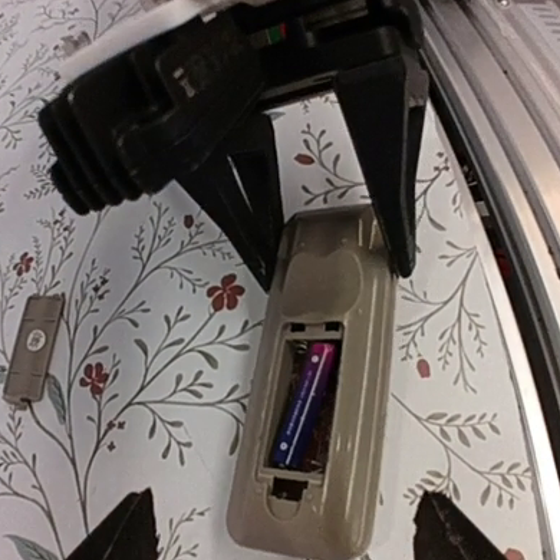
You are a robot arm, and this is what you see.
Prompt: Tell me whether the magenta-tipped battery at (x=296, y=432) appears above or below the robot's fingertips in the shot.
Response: above

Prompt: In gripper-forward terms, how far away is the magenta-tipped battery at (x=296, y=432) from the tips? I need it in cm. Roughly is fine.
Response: 5 centimetres

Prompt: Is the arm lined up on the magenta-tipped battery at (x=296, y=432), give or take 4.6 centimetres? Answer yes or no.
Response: yes

